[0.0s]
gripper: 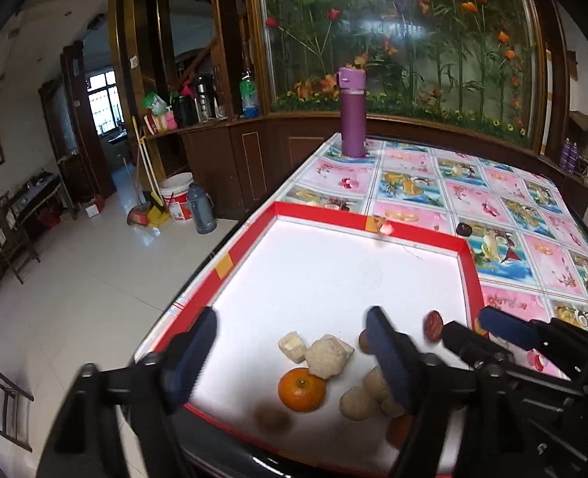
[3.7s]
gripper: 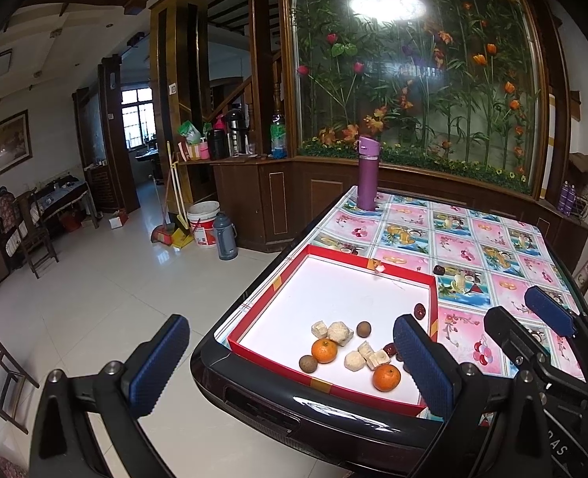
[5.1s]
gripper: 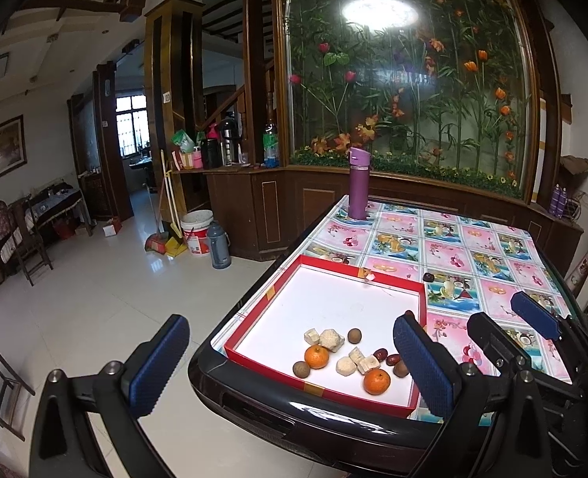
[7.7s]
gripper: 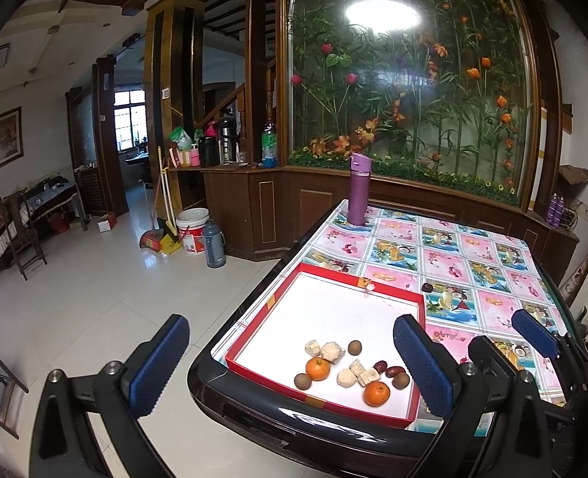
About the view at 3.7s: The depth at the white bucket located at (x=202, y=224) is 1.90 meters.
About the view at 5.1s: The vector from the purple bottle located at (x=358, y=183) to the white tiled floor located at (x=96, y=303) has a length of 1.99 meters.
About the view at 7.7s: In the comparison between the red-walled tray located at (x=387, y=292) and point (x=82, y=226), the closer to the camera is the red-walled tray located at (x=387, y=292).
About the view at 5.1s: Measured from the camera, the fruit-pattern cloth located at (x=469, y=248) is 0.57 meters away.
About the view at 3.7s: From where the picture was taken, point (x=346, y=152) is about 1.50 meters away.
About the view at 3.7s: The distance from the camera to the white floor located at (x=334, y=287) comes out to 0.41 meters.
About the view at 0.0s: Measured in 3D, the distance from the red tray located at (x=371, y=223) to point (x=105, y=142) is 4.43 meters.
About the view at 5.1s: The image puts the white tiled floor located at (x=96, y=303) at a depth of 1.38 meters.
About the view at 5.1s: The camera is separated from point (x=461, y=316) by 0.36 meters.
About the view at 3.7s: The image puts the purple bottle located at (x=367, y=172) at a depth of 0.67 meters.
